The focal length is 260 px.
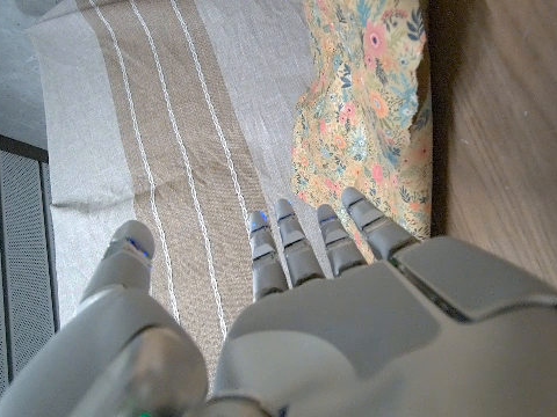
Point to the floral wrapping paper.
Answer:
(374, 129)

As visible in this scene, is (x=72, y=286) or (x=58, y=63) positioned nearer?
(x=72, y=286)

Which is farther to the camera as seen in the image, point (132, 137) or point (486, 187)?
point (132, 137)

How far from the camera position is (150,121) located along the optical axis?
70.1cm

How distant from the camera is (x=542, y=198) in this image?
135 mm

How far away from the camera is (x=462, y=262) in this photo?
6.8 cm

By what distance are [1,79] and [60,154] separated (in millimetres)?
672

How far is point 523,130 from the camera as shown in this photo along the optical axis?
0.440ft

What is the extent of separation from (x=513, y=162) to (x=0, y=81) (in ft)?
5.352

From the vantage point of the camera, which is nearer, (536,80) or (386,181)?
(536,80)

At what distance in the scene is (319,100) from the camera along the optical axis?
399 millimetres

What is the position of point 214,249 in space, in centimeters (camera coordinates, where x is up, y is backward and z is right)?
(-8.9, -60.4, -15.2)

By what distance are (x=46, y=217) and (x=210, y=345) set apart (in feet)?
4.643

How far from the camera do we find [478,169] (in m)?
0.178

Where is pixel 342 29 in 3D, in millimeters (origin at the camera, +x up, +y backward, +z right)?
(119, -190, 46)

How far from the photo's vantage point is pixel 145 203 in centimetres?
65.4

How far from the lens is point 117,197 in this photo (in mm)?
677

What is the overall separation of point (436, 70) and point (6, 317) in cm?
168.4
